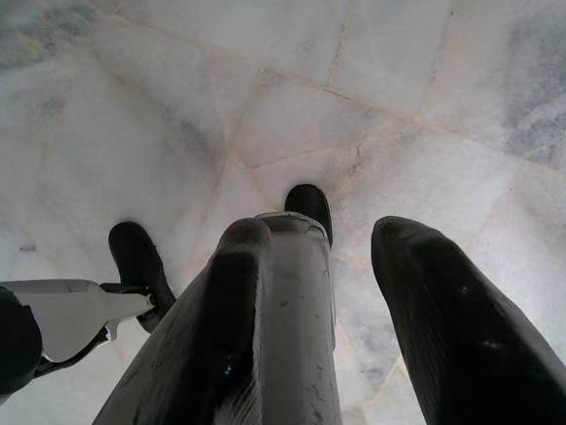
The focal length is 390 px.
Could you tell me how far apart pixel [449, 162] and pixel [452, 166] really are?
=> 0.7 cm
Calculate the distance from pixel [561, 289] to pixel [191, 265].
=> 57.6 cm
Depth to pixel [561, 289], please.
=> 58.2 cm
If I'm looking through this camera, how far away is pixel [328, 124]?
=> 60.8 cm
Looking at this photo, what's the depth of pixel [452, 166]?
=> 58.7 cm
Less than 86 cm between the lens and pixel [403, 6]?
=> yes
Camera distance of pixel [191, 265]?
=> 65.5 cm
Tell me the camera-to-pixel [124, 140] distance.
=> 65.9 cm
